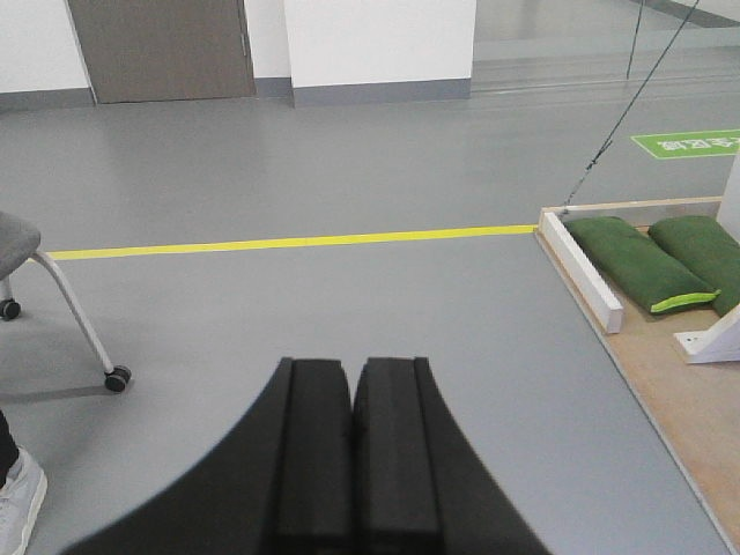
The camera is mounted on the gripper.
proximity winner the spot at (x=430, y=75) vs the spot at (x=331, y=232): The spot at (x=331, y=232)
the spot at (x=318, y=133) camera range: 281 cm
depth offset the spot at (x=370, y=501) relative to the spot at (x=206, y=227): -197 cm
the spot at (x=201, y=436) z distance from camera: 126 cm
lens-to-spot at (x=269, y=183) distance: 235 cm
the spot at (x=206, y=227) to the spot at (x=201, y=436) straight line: 97 cm
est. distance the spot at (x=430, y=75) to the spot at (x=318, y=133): 74 cm
